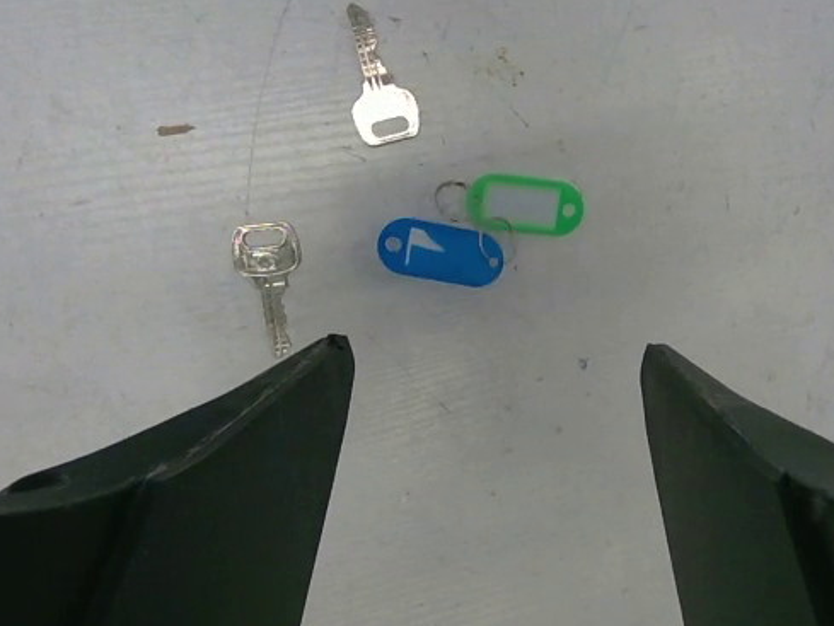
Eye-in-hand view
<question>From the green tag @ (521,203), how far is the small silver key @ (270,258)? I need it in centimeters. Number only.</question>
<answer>10</answer>
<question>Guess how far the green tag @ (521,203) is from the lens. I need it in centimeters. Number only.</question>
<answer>27</answer>
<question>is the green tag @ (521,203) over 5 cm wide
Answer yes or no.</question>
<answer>no</answer>
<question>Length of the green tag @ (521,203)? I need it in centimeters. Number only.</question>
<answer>5</answer>
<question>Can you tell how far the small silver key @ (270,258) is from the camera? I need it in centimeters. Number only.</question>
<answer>26</answer>
